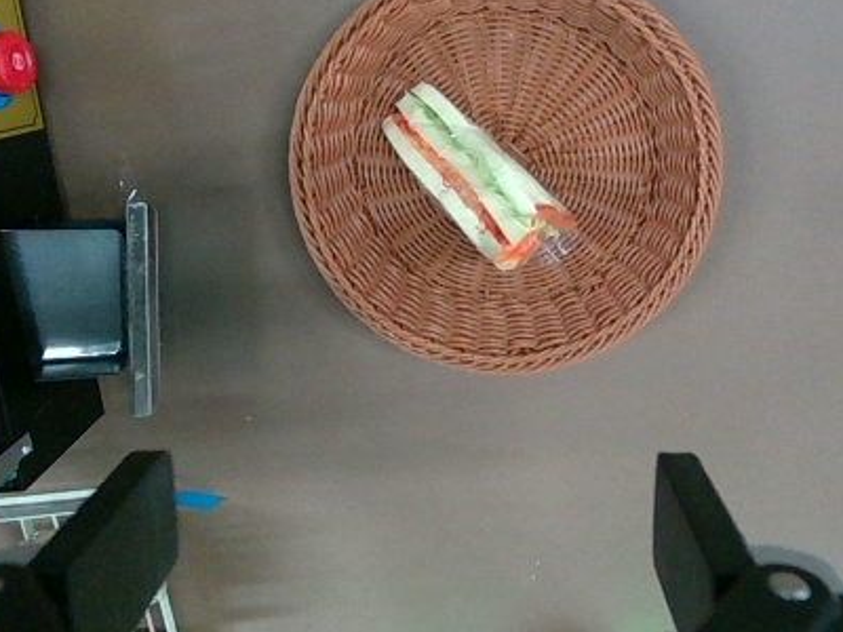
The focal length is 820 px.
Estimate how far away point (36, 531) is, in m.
0.698
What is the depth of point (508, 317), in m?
0.615
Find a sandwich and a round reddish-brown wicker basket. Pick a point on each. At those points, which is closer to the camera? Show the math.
Sandwich: pixel (477, 180), depth ≈ 51.3 cm
Round reddish-brown wicker basket: pixel (624, 110), depth ≈ 58.1 cm
Comparison: 51.3 < 58.1
Answer: sandwich
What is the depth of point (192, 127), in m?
0.610
